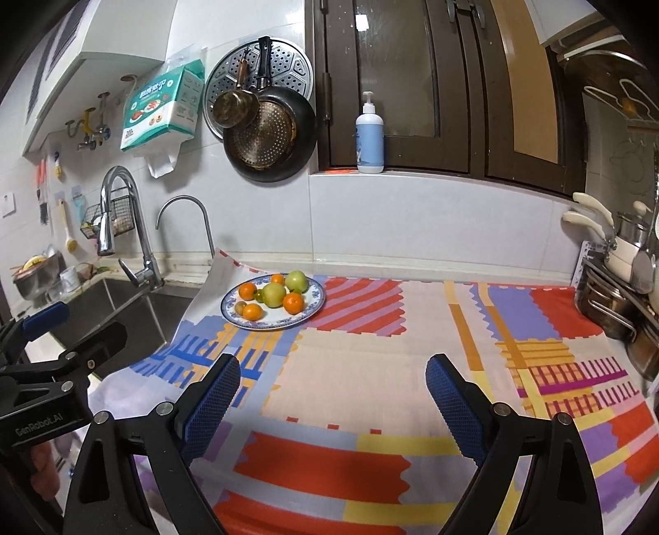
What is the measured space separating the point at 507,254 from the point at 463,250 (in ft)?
0.397

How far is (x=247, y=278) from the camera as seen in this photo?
1.980 feet

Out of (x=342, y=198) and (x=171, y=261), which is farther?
(x=171, y=261)

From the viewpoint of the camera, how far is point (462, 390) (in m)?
0.078

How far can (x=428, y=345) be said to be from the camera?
38.6 centimetres

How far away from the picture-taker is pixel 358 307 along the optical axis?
0.496 metres

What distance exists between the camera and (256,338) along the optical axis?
41.6 centimetres

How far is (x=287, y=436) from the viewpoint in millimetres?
250

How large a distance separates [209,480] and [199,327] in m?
0.310

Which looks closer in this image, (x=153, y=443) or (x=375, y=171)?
(x=153, y=443)

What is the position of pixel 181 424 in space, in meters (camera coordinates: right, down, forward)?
(-0.048, 0.045, 0.061)

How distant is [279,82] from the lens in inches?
16.48

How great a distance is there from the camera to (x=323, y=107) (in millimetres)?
483

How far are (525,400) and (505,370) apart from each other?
0.065 meters

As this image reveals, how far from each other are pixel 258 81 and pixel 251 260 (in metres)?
0.446

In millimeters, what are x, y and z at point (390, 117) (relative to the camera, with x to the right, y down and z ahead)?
(134, -390, 495)

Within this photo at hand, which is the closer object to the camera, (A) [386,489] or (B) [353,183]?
(A) [386,489]

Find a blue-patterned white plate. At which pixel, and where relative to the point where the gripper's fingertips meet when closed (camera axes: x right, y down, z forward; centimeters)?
[314, 305], offset (-3.6, 0.7, 35.5)
